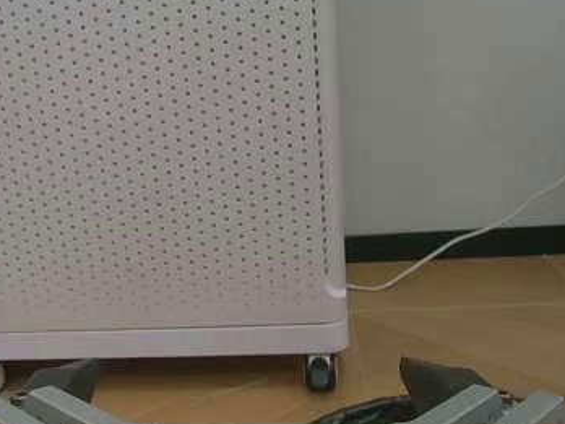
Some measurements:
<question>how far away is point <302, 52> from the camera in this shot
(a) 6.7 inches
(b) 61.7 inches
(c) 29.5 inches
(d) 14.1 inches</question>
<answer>(c)</answer>
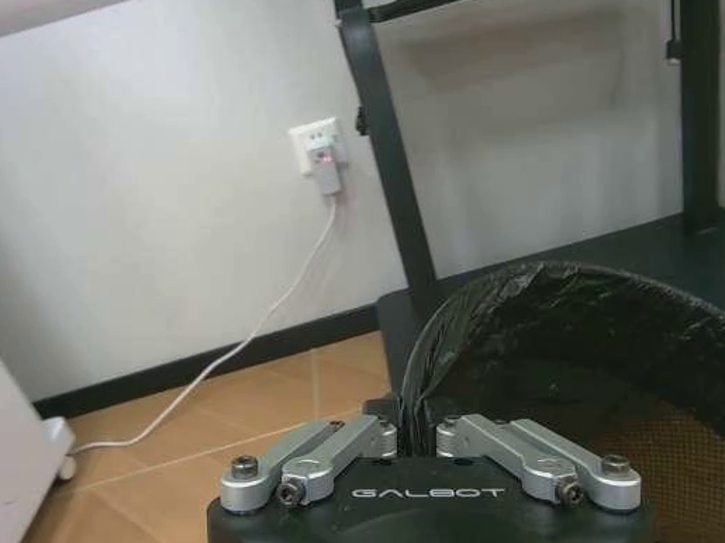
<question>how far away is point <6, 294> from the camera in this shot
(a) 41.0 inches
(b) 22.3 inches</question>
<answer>(a)</answer>
